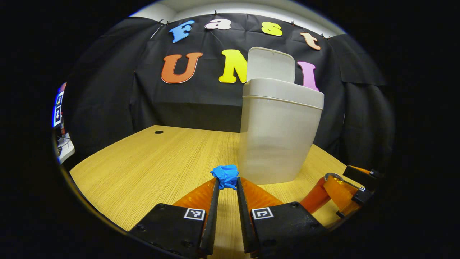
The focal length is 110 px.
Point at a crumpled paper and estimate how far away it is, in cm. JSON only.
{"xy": [225, 175], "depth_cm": 13.8}
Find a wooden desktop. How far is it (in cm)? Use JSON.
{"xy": [151, 169], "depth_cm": 25.9}
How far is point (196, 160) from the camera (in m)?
0.348
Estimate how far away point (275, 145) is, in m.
0.223
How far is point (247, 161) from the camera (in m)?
0.245
